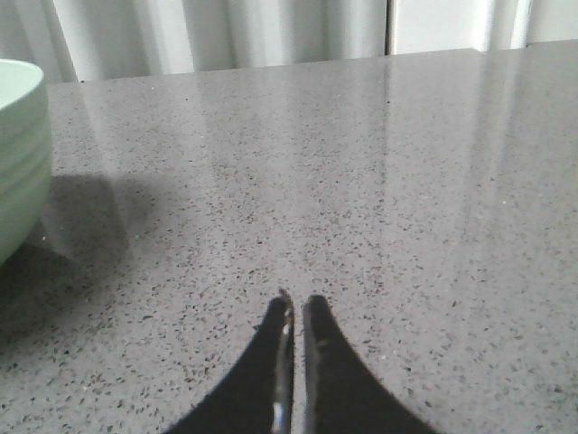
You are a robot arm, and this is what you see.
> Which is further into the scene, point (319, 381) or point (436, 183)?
point (436, 183)
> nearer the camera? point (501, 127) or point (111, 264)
point (111, 264)
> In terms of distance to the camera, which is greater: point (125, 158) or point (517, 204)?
point (125, 158)
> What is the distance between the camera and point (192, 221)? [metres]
0.277
